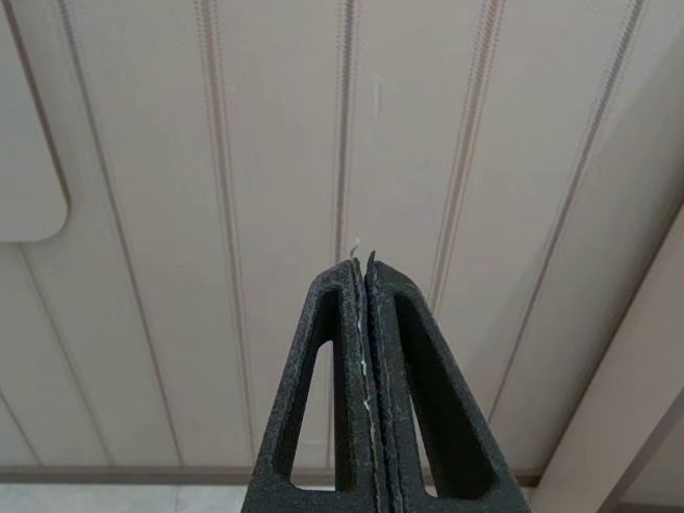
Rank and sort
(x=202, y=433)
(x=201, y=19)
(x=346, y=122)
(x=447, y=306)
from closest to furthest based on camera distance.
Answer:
(x=201, y=19) < (x=346, y=122) < (x=447, y=306) < (x=202, y=433)

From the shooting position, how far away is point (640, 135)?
712mm

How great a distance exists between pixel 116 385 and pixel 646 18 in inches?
31.21

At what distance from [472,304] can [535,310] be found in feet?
0.270

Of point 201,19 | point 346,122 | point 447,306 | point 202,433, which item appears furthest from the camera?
point 202,433

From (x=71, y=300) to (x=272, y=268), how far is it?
26.2 centimetres

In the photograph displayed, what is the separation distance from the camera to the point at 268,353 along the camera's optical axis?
93.8cm

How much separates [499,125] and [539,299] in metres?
0.268

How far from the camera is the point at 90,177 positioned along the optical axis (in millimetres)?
727

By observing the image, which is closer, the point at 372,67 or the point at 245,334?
the point at 372,67

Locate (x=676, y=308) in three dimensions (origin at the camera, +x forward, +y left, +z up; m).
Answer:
(0.735, -0.346, -0.055)

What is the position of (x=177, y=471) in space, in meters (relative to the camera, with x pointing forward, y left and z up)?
(1.153, 0.280, -0.369)

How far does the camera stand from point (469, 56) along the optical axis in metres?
0.649

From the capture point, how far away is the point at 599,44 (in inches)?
25.36

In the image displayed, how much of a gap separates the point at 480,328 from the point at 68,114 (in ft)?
1.830

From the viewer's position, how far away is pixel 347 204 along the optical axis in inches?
30.07

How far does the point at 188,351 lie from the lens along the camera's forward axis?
3.065ft

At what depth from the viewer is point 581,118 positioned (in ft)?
2.286

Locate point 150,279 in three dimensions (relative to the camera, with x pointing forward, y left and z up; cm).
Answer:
(83.3, 23.2, -2.8)

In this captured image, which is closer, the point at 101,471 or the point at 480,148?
the point at 480,148

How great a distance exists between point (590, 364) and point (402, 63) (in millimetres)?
542

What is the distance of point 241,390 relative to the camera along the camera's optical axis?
100.1cm

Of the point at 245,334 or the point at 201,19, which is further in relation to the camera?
the point at 245,334
